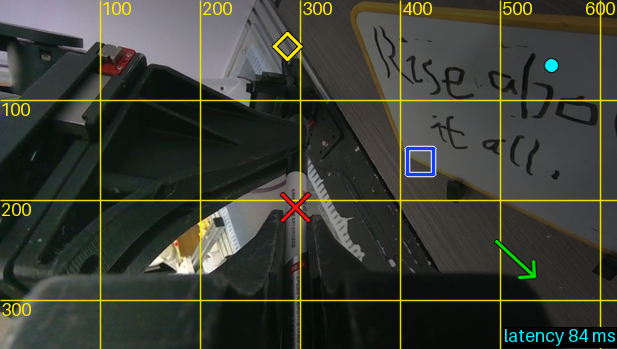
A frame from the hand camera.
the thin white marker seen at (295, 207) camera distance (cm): 13.9
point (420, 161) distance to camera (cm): 39.0
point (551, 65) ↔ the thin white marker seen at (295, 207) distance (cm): 16.2
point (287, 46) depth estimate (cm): 62.0
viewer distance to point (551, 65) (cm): 17.1
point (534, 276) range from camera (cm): 32.2
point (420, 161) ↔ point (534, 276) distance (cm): 16.9
